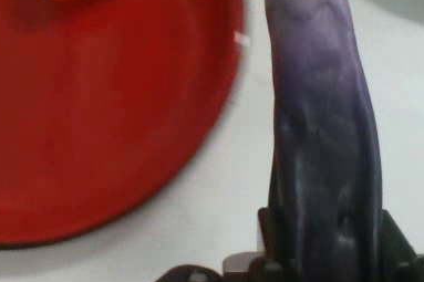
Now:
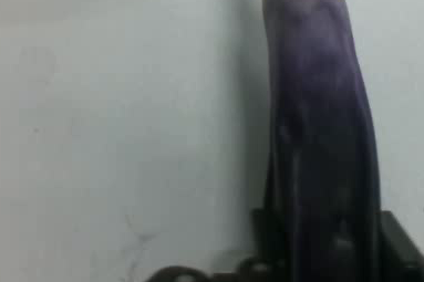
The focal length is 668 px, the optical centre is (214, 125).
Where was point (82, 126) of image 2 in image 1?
out of view
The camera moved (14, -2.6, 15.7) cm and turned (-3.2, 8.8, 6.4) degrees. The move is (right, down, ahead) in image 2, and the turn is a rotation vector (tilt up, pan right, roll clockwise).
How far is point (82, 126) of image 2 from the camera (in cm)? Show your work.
Same point in image 1: out of view, so can't triangulate
Depth by eye ≈ 23.2 cm
